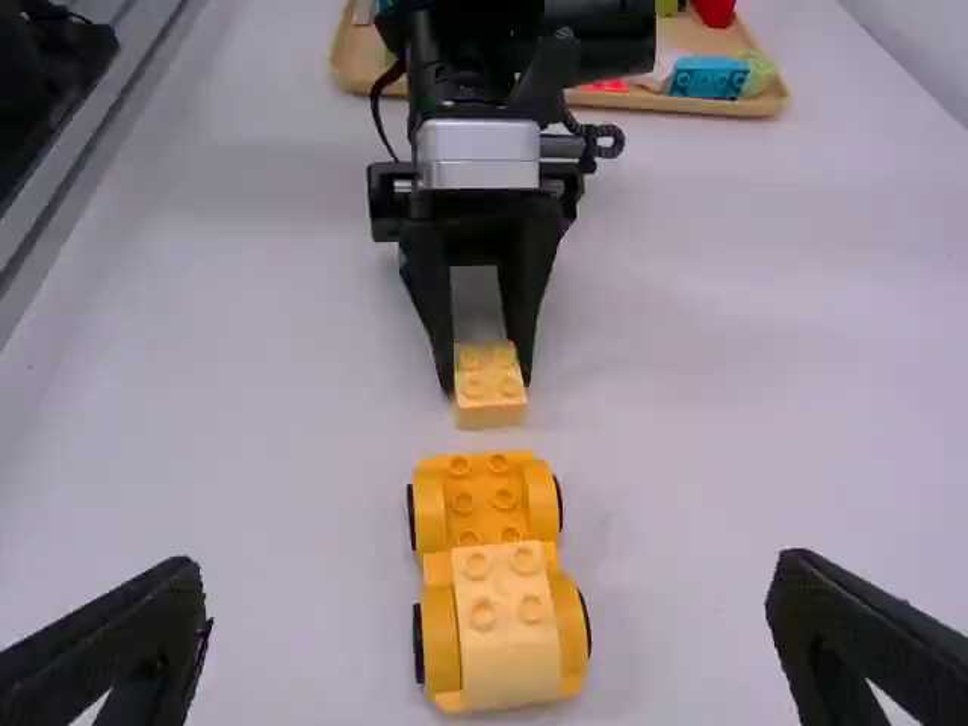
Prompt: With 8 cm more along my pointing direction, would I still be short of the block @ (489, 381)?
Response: Yes.

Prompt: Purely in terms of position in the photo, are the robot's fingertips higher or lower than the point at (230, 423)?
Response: Lower.

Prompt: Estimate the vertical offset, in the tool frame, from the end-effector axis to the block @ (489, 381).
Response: 5.4 cm down.

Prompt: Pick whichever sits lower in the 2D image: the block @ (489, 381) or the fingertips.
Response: The fingertips.

